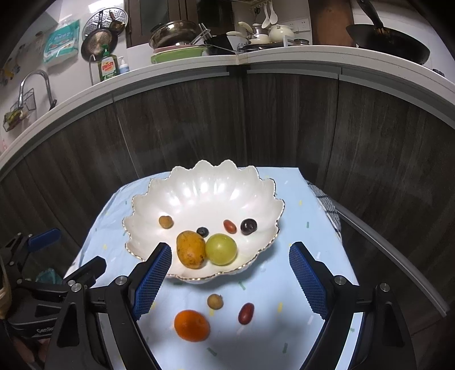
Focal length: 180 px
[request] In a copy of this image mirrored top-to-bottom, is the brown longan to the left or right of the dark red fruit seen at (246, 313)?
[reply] Left.
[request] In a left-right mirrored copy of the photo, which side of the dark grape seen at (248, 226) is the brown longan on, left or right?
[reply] Right.
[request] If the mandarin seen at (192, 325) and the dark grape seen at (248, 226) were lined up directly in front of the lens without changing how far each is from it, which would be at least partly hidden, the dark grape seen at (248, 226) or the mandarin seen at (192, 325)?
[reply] The dark grape.
